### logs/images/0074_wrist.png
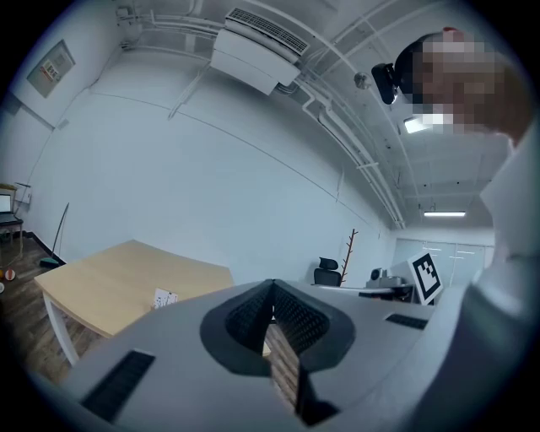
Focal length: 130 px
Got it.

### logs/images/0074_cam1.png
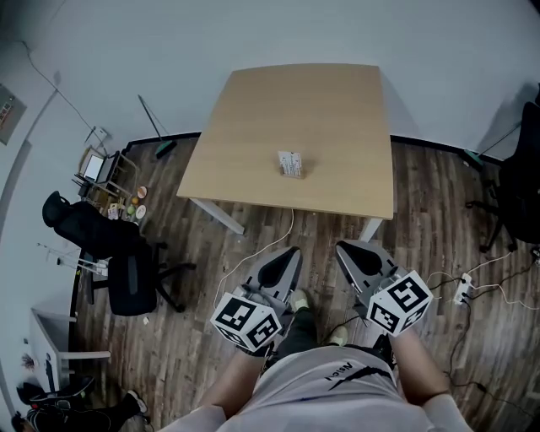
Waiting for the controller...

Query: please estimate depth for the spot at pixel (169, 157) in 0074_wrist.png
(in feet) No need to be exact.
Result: 3 feet.
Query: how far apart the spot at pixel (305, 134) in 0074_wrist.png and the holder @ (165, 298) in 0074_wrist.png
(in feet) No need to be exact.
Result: Around 7 feet, point to point.
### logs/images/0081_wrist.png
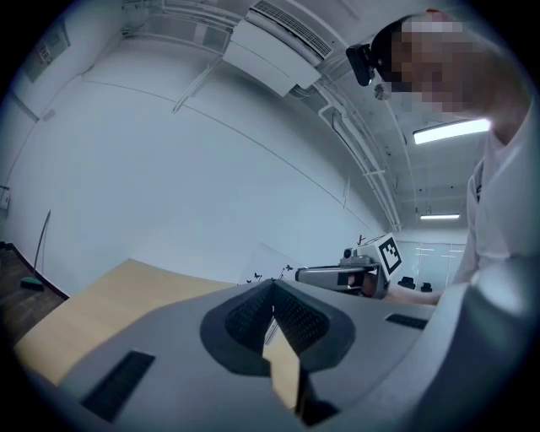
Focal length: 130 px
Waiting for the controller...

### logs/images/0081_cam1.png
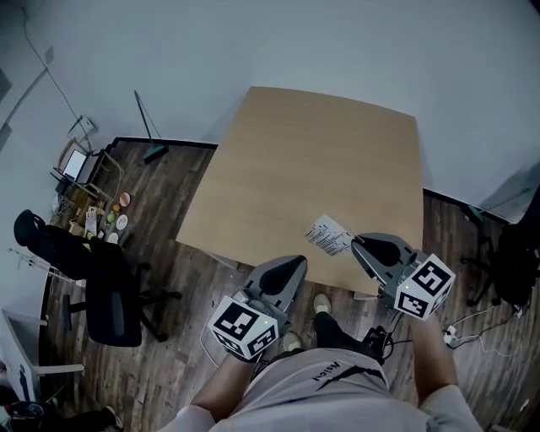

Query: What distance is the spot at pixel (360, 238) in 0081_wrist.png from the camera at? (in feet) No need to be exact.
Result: Maybe 6 feet.
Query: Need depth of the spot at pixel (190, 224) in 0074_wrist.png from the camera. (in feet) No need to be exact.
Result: It's roughly 3 feet from the lens.
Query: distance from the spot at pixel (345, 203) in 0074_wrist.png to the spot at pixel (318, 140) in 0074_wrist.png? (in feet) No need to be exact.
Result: Straight line: 4 feet.
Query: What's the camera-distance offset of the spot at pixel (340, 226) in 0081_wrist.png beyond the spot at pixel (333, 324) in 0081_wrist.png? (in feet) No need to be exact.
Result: Looks like 6 feet.
